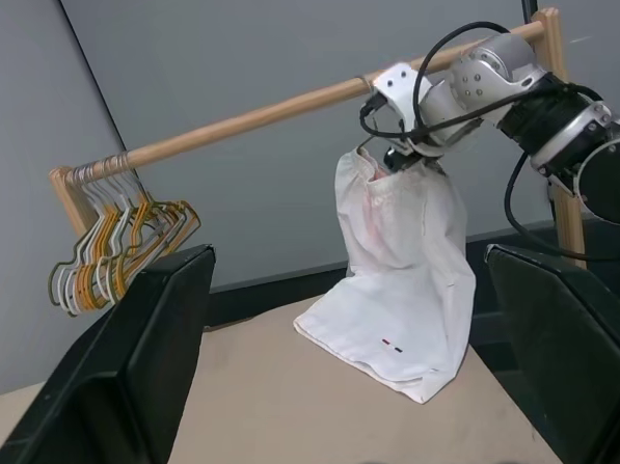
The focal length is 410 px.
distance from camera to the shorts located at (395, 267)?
Depth: 0.605 meters.
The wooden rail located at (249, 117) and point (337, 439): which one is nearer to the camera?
Looks like point (337, 439).
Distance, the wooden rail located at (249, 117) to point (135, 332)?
It's about 0.584 meters.
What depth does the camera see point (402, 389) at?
Somewhere near 0.415 meters.
